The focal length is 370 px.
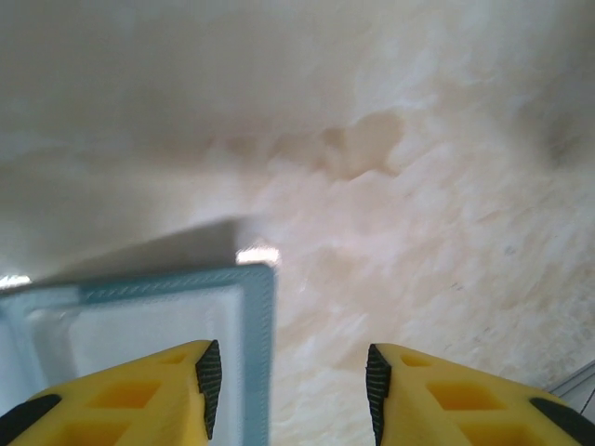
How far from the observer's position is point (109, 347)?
0.394ft

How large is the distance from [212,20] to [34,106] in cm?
4.9

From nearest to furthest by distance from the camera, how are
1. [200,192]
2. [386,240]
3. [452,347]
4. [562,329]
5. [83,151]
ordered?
[83,151] → [200,192] → [386,240] → [452,347] → [562,329]

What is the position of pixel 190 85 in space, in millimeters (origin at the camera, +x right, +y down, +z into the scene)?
(-28, -39, 102)

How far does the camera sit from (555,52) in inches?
7.19

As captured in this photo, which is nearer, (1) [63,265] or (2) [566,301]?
(1) [63,265]

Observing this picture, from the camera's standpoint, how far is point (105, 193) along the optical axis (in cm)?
10.1

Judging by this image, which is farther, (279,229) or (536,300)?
(536,300)

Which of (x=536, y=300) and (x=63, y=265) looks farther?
(x=536, y=300)

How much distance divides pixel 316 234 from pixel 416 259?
0.236 ft

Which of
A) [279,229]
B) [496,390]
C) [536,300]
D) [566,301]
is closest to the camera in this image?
[496,390]

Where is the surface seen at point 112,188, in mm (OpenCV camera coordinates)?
(-50, -11, 102)

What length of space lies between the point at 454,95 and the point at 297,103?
0.08 m

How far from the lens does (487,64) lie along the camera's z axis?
0.527 feet

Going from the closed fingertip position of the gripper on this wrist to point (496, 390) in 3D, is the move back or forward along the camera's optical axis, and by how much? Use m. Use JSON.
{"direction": "back", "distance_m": 0.028}

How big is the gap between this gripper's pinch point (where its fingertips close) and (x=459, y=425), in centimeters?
4.5

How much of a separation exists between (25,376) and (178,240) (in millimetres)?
60

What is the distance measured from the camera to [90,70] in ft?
0.29

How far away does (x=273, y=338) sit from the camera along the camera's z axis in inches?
6.24

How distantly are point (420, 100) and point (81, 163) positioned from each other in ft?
0.41

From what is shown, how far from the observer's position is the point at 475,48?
153 millimetres

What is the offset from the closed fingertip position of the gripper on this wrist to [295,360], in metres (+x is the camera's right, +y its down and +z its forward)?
(0.001, 0.029, 0.079)

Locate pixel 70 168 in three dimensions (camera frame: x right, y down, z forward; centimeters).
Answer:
(-5.8, -1.5, 9.4)

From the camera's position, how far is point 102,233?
4.13 inches

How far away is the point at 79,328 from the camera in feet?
0.37

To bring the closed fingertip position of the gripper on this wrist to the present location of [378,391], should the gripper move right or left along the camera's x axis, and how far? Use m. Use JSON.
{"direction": "right", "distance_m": 0.019}

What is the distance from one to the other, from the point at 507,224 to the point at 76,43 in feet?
0.78
